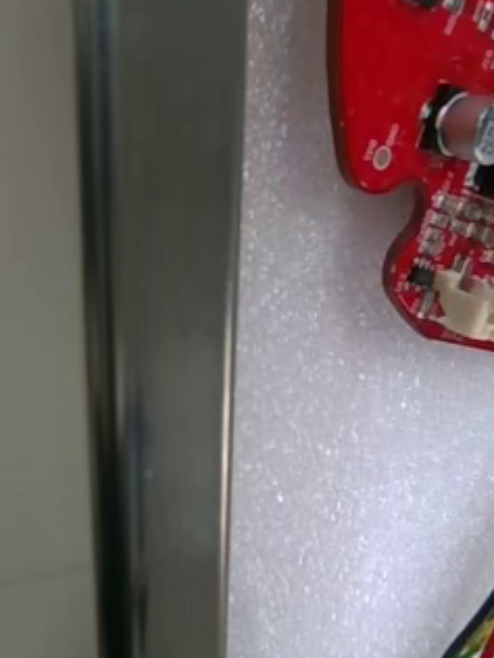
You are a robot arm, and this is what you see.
Distance from camera to the surface at column 3, row 384: does it exceed 6 cm? (yes/no) -> yes
Range to the surface at column 28, row 557? -> approximately 12.9 cm
What's the range from the camera to the surface at column 30, row 388? -> approximately 11.8 cm
